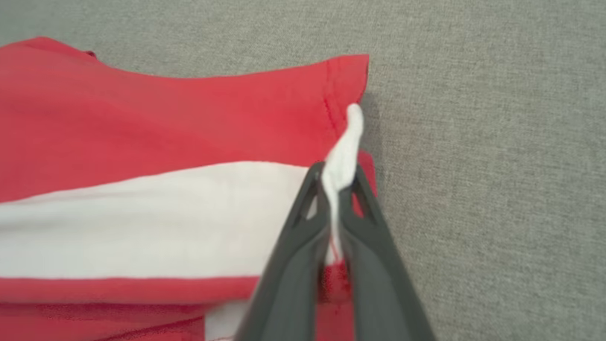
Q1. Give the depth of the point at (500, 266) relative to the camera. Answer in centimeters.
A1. 13.0 centimeters

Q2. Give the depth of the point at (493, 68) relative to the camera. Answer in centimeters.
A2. 17.1 centimeters

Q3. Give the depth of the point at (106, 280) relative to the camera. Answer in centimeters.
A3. 12.5 centimeters

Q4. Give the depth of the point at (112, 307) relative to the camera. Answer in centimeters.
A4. 13.1 centimeters

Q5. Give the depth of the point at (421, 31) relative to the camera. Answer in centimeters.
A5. 19.4 centimeters

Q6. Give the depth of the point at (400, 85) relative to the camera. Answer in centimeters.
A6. 17.8 centimeters

